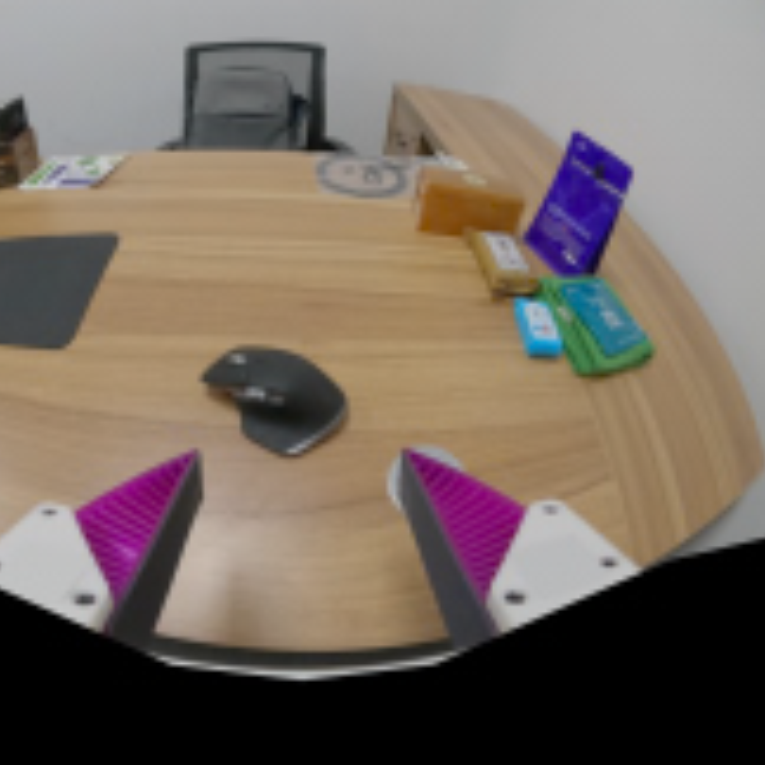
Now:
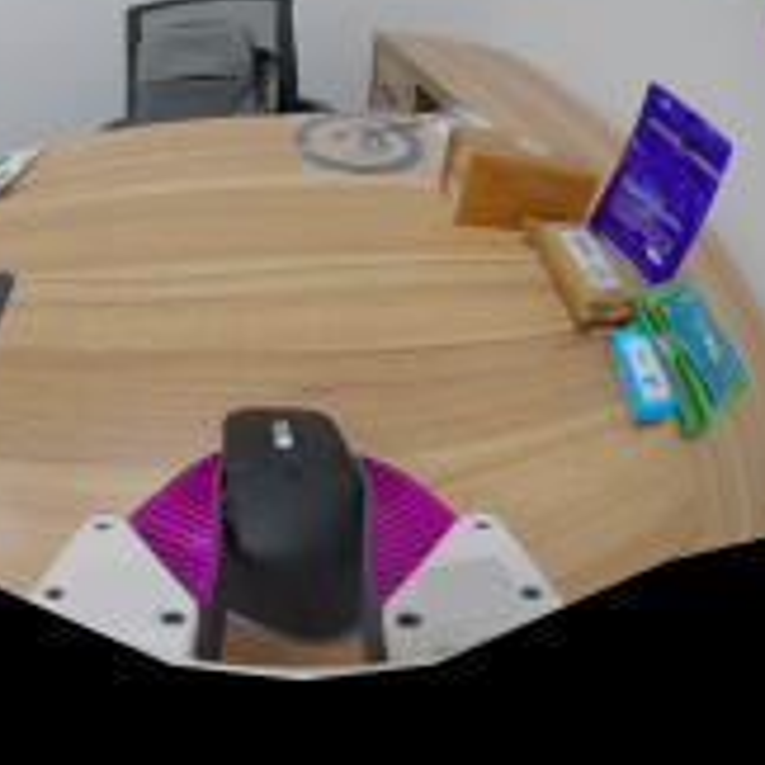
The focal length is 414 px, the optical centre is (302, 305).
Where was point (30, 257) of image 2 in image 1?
[130, 227]
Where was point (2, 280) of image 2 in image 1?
[109, 239]
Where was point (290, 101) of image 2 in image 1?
[316, 141]
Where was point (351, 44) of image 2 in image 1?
[375, 92]
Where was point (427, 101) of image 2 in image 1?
[425, 147]
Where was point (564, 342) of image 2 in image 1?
[480, 302]
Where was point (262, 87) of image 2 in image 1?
[295, 127]
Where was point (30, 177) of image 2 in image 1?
[120, 175]
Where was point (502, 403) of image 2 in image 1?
[427, 326]
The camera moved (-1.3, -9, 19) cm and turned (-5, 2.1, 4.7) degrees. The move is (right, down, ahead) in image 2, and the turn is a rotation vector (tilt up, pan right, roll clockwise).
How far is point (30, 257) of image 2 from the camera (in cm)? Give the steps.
Match in image 1: (130, 227)
Lens distortion: too large to triangulate
Depth ≈ 32.8 cm
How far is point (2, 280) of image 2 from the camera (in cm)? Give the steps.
Match in image 1: (109, 239)
Lens distortion: too large to triangulate
Depth ≈ 30.4 cm
